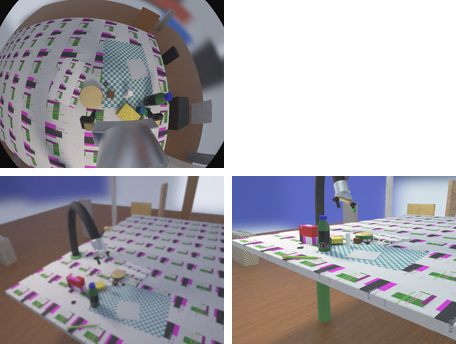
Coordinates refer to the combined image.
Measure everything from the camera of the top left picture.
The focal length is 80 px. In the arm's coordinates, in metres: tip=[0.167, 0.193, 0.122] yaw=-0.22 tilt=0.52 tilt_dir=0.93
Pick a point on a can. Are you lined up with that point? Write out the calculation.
Can: pixel (91, 96)
Where the gripper would land: (109, 110)
Gap right in the image ≈ -0.068 m
Gap up in the image ≈ 0.046 m
Image right, in the arm's axes = (cos(yaw), sin(yaw)) = (cos(-0.22), sin(-0.22)) = (0.976, -0.218)
Image up, in the arm's axes = (-sin(yaw), cos(yaw)) = (0.218, 0.976)
Move = gap right * image right + gap up * image up = -0.068 * (0.976, -0.218) + 0.046 * (0.218, 0.976) = (-0.056, 0.060) m
Target = tip + move = (0.167, 0.193) + (-0.056, 0.060) = (0.111, 0.253) m
Length of the move = sqrt((-0.056)^2 + 0.060^2) = 0.082 m
Lined up (within 0.02 m)? 0.082 >= 0.02, so no
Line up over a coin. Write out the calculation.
Coin: pixel (130, 86)
Where the gripper would land: (109, 110)
Gap right in the image ≈ 0.096 m
Gap up in the image ≈ 0.099 m
Image right, in the arm's axes = (cos(yaw), sin(yaw)) = (cos(-0.22), sin(-0.22)) = (0.976, -0.218)
Image up, in the arm's axes = (-sin(yaw), cos(yaw)) = (0.218, 0.976)
Move = gap right * image right + gap up * image up = 0.096 * (0.976, -0.218) + 0.099 * (0.218, 0.976) = (0.115, 0.076) m
Target = tip + move = (0.167, 0.193) + (0.115, 0.076) = (0.282, 0.269) m
Length of the move = sqrt(0.115^2 + 0.076^2) = 0.138 m
Lined up before the move (within 0.02 m)? 0.138 >= 0.02, so no
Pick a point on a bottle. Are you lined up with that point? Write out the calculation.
Bottle: pixel (157, 99)
Where the gripper would land: (109, 110)
Gap right in the image ≈ 0.161 m
Gap up in the image ≈ 0.031 m
Image right, in the arm's axes = (cos(yaw), sin(yaw)) = (cos(-0.22), sin(-0.22)) = (0.976, -0.218)
Image up, in the arm's axes = (-sin(yaw), cos(yaw)) = (0.218, 0.976)
Move = gap right * image right + gap up * image up = 0.161 * (0.976, -0.218) + 0.031 * (0.218, 0.976) = (0.164, -0.005) m
Target = tip + move = (0.167, 0.193) + (0.164, -0.005) = (0.331, 0.188) m
Length of the move = sqrt(0.164^2 + (-0.005)^2) = 0.164 m
Lined up (within 0.02 m)? 0.164 >= 0.02, so no
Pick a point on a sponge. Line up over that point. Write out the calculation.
Sponge: pixel (128, 113)
Where the gripper would land: (109, 110)
Gap right in the image ≈ 0.068 m
Gap up in the image ≈ -0.015 m
Image right, in the arm's axes = (cos(yaw), sin(yaw)) = (cos(-0.22), sin(-0.22)) = (0.976, -0.218)
Image up, in the arm's axes = (-sin(yaw), cos(yaw)) = (0.218, 0.976)
Move = gap right * image right + gap up * image up = 0.068 * (0.976, -0.218) + (-0.015) * (0.218, 0.976) = (0.063, -0.029) m
Target = tip + move = (0.167, 0.193) + (0.063, -0.029) = (0.230, 0.164) m
Length of the move = sqrt(0.063^2 + (-0.029)^2) = 0.069 m
Lined up before the move (within 0.02 m)? 0.069 >= 0.02, so no
